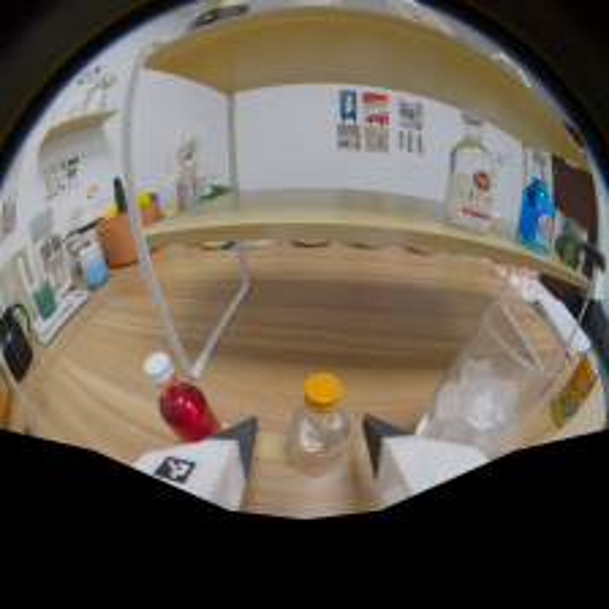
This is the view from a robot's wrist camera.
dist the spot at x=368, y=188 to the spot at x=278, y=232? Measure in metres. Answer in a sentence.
Taking depth into account, the spot at x=368, y=188 and the spot at x=278, y=232 are 1.853 meters apart.
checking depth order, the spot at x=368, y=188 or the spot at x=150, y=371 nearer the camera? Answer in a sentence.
Between the spot at x=368, y=188 and the spot at x=150, y=371, the one that comes first in depth is the spot at x=150, y=371.
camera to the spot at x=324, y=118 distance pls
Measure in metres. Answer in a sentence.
From where the picture was taken, the spot at x=324, y=118 is about 1.386 meters away.
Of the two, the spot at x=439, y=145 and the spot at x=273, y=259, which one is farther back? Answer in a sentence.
Between the spot at x=439, y=145 and the spot at x=273, y=259, the greater distance from the camera belongs to the spot at x=439, y=145.
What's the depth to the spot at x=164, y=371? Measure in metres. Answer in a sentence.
The spot at x=164, y=371 is at a depth of 0.116 meters.
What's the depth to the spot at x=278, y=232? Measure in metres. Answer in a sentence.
The distance between the lens and the spot at x=278, y=232 is 0.130 meters.
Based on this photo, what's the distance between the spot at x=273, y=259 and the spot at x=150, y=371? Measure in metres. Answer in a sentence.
Measured point to point, the spot at x=273, y=259 and the spot at x=150, y=371 are 0.397 meters apart.
